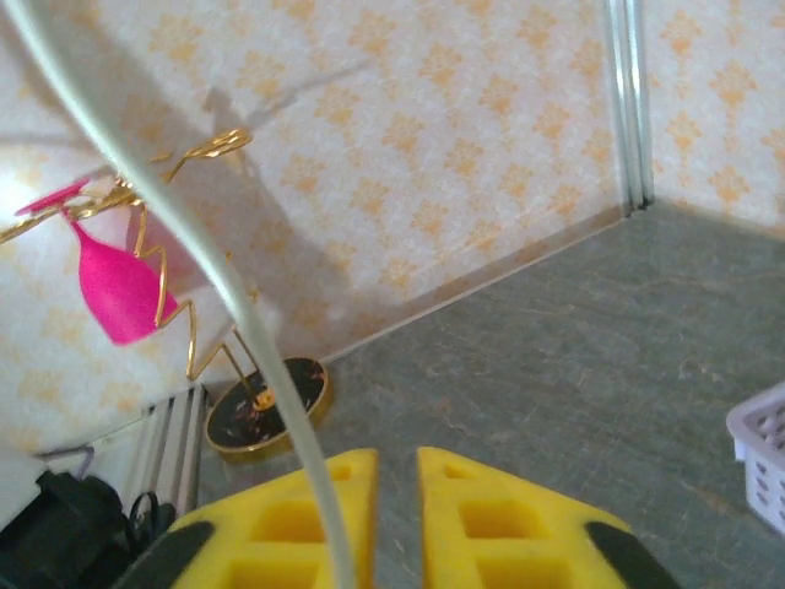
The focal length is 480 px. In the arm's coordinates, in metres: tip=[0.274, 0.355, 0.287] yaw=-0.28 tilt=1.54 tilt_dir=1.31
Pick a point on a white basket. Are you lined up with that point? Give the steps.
White basket: at (756, 422)
Where the gripper would land if it went straight down: below the image
Error right in the image: about 0.167 m
Error up in the image: about 0.152 m
Image right, in the arm's axes = (cos(yaw), sin(yaw)) = (cos(-0.28), sin(-0.28)) = (0.961, -0.276)
Image up, in the arm's axes = (-sin(yaw), cos(yaw)) = (0.276, 0.961)
Move = error right * image right + error up * image up = 0.167 * (0.961, -0.276) + 0.152 * (0.276, 0.961) = (0.202, 0.100) m
Target = tip + move = (0.274, 0.355) + (0.202, 0.100) = (0.476, 0.455) m
Distance to move = sqrt(0.202^2 + 0.100^2) = 0.225 m
Lined up (within 0.02 m)? 0.225 >= 0.02, so no
